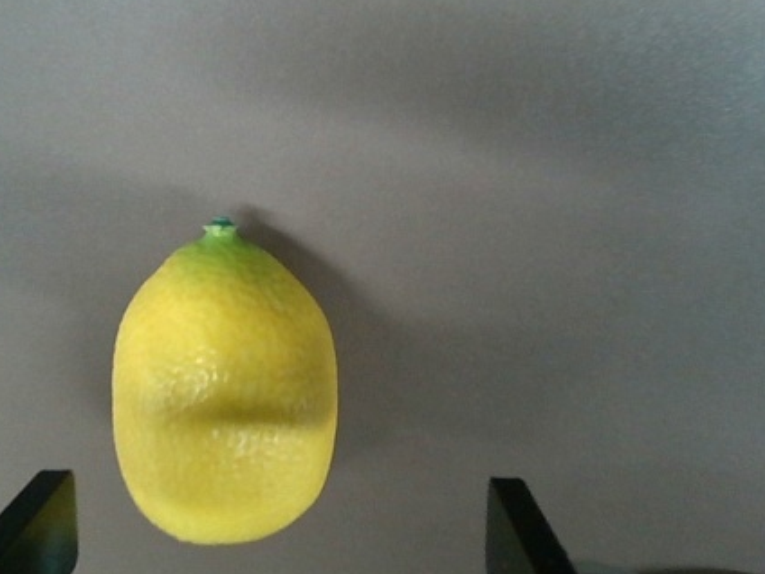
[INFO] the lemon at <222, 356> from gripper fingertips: 3.9 cm
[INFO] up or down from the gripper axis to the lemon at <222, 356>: up
